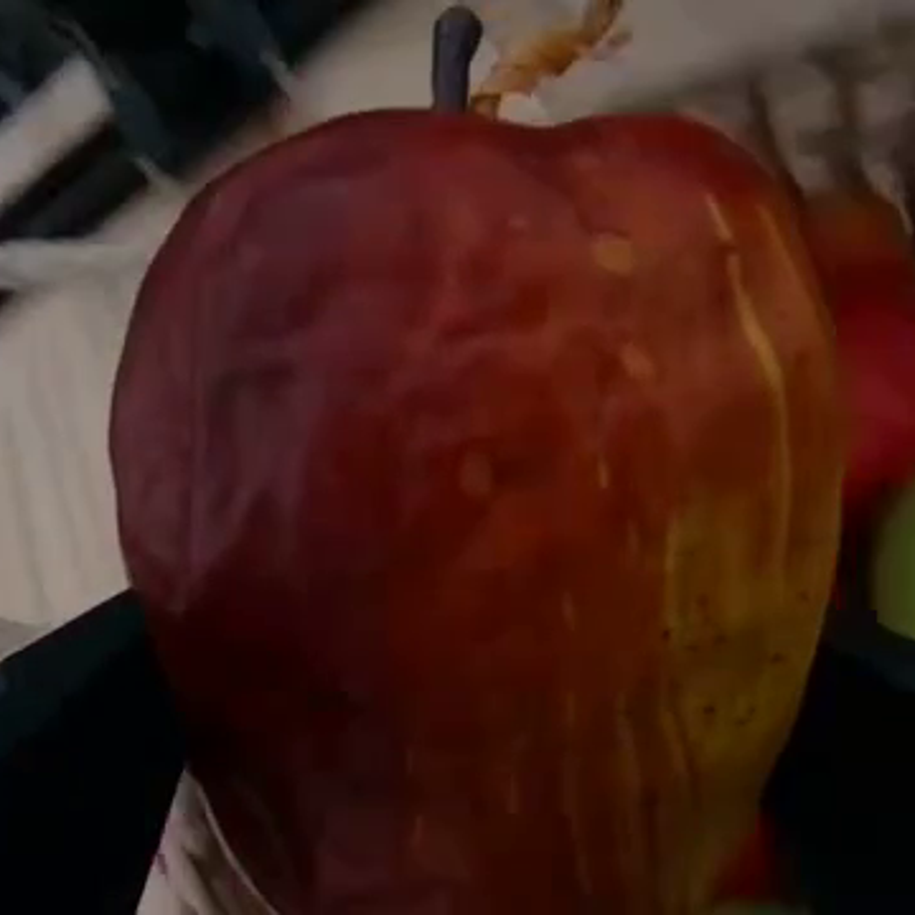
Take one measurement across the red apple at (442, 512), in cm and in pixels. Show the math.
Real size ≈ 6.6 cm
Edges: (120, 512), (837, 512)
Apparent size = 837 − 120 = 717 px
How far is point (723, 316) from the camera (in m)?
0.066
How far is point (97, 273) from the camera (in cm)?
58.5
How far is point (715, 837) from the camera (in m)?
0.076
